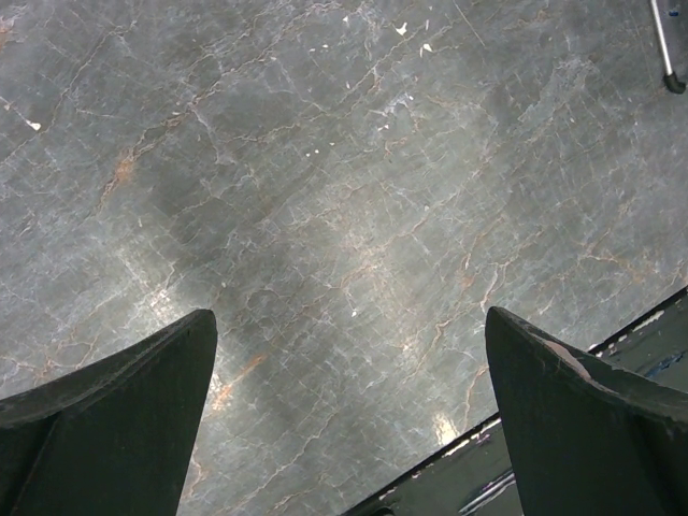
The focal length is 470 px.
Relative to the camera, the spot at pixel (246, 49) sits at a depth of 13.0 in.
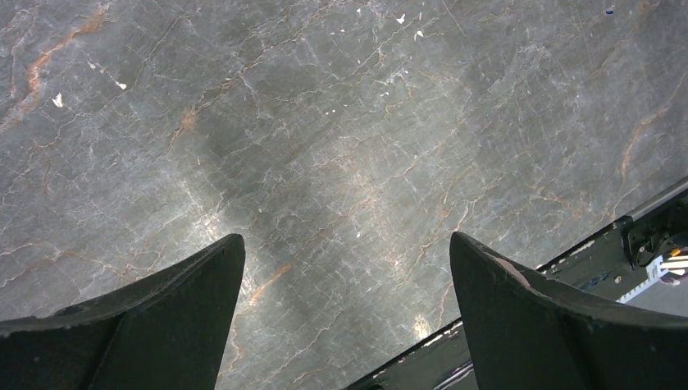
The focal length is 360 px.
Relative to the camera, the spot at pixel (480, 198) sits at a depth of 16.7 in.
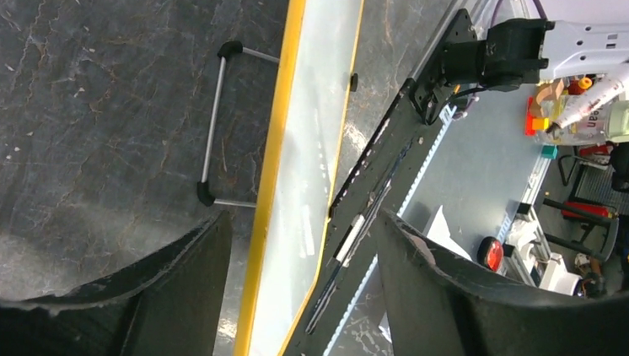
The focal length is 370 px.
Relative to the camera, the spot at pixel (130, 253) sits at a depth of 12.3 in.
